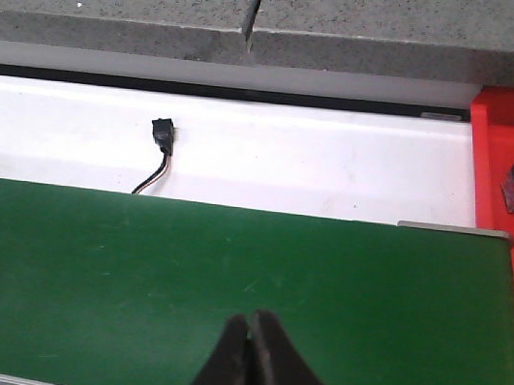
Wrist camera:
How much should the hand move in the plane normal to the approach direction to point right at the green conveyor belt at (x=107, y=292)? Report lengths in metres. Left 0.103 m and down 0.092 m.
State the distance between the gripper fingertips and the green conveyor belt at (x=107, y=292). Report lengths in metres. 0.239 m.
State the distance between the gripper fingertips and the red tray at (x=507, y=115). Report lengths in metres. 0.437 m.
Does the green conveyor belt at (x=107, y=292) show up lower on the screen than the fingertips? No.
